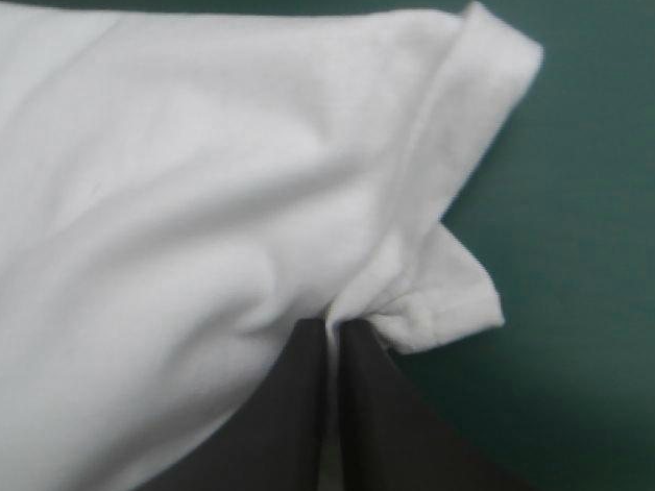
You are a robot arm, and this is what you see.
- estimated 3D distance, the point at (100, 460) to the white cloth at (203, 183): 2.7 inches.
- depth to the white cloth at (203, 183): 4.7 inches.
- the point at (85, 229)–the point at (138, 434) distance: 2.0 inches.
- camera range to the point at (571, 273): 4.7 inches.
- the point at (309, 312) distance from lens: 4.7 inches.
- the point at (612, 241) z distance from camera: 4.6 inches.
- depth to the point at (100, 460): 4.8 inches.
